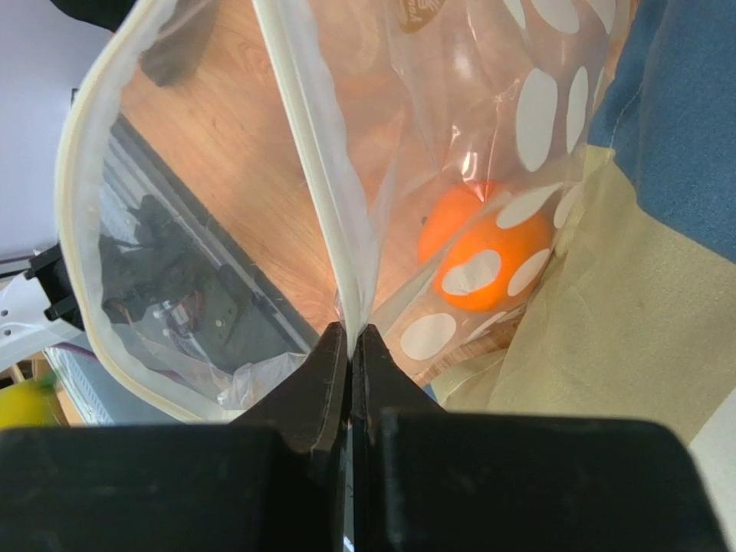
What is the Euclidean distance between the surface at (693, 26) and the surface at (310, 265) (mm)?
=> Going straight from the surface at (693, 26) to the surface at (310, 265) covers 334 mm.
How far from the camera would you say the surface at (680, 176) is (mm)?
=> In camera coordinates, the surface at (680, 176) has a depth of 156 mm.
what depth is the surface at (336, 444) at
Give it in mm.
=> In camera coordinates, the surface at (336, 444) has a depth of 71 mm.
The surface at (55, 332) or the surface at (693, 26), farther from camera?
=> Between the surface at (55, 332) and the surface at (693, 26), the object deeper in the scene is the surface at (55, 332).
